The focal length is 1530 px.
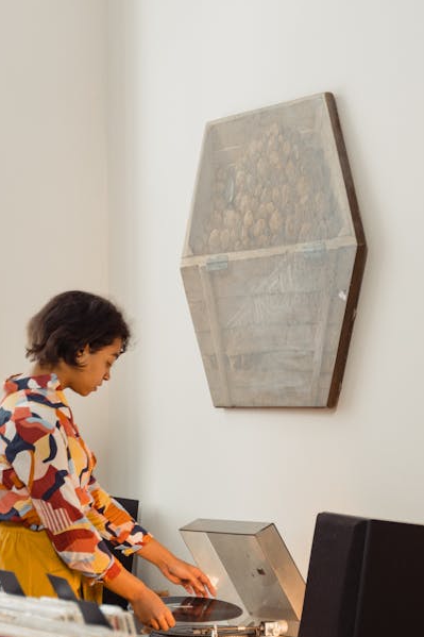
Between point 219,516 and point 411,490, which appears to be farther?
point 219,516

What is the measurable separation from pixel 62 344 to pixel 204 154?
130 centimetres

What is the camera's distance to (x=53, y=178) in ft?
19.2

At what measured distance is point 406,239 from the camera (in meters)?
4.09

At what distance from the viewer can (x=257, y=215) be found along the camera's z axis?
4.70 meters

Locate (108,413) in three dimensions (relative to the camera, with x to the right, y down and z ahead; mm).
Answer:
(-396, 363, 5849)

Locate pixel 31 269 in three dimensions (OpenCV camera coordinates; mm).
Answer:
(-689, -186, 5817)

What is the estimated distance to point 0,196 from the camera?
5793mm

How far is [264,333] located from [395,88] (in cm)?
90

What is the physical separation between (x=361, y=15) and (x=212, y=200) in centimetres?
92

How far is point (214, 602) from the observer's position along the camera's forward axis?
14.0ft

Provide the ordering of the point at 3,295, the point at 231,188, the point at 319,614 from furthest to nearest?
the point at 3,295
the point at 231,188
the point at 319,614

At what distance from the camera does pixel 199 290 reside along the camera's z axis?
5.04 m

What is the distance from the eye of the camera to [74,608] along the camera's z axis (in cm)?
235

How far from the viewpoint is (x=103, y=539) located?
431 centimetres

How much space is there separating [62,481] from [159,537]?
1790 millimetres

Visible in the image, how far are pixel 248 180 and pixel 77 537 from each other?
1.57m

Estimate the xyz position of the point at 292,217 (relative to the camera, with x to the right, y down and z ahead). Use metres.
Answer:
(0.24, -0.30, 4.52)

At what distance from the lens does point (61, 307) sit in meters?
3.95

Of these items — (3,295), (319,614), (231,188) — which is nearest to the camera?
(319,614)

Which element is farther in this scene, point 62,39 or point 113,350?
point 62,39

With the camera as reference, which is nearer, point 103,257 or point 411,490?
point 411,490

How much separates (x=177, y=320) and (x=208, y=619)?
4.60 feet
